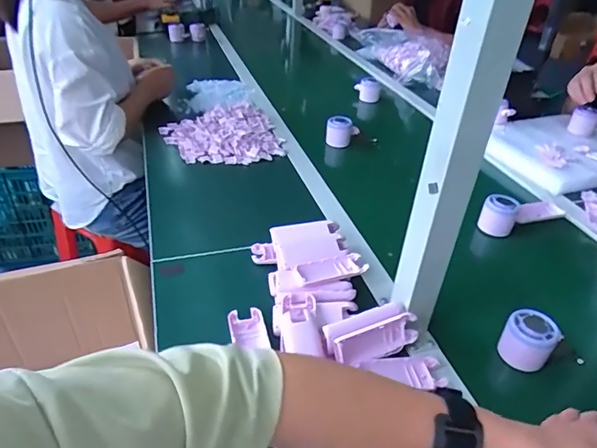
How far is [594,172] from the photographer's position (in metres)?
0.945

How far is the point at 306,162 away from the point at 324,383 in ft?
2.464

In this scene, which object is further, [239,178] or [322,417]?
[239,178]

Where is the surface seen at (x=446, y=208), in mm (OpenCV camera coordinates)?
(156, -17, 475)

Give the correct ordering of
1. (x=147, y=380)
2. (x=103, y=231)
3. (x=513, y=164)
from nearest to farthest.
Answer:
(x=147, y=380) → (x=513, y=164) → (x=103, y=231)

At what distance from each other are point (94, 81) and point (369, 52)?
1.080 meters

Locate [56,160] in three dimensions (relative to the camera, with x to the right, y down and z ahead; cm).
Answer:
(-61.5, -16.0, 114.7)

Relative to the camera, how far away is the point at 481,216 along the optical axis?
0.799 m

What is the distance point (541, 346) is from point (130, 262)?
666 mm

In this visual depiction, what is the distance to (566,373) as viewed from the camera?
839 millimetres

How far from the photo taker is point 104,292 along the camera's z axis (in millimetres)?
811

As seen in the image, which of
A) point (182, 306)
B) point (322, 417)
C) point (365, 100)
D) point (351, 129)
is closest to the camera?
point (322, 417)

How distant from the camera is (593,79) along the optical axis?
3.330ft

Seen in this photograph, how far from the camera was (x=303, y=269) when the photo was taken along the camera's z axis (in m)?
0.632

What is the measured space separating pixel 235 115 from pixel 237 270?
52.3 cm

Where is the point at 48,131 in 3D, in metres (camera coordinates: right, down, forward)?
(-0.612, -0.227, 1.106)

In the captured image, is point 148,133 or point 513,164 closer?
point 513,164

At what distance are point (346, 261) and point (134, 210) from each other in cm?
72.0

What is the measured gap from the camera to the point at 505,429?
327 millimetres

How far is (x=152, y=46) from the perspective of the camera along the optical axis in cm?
199.6

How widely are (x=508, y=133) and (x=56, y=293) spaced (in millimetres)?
983

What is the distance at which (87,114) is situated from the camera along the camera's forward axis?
0.968 meters

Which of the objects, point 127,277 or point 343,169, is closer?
point 127,277
